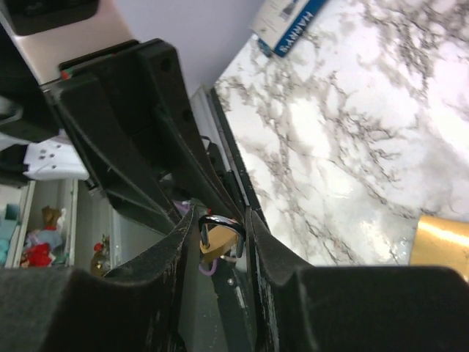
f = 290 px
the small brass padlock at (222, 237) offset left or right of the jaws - Left: 3 mm
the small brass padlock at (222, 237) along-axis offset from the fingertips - 6 mm
